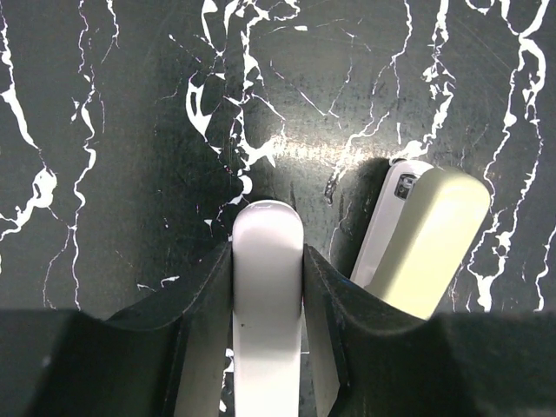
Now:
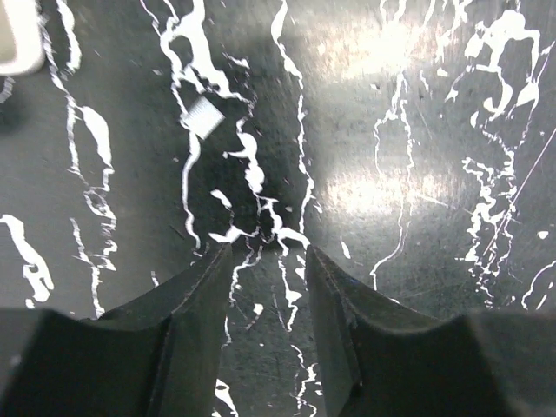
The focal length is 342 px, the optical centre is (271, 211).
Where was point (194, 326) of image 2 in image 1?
on the gripper
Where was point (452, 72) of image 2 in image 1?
out of view
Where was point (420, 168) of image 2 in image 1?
out of view
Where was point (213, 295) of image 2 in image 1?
on the gripper
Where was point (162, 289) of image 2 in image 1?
on the gripper
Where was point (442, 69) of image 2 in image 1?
out of view
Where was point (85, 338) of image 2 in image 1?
on the gripper
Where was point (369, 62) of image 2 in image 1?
out of view
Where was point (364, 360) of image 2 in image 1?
on the gripper
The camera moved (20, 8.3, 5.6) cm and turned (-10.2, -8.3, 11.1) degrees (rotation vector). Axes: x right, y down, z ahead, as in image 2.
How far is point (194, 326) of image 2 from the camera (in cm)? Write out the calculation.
In image 1: it moves with the camera, so can't triangulate
Depth ≈ 7.9 cm
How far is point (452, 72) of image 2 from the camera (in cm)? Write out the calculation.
In image 1: out of view, so can't triangulate
Depth ≈ 14.6 cm
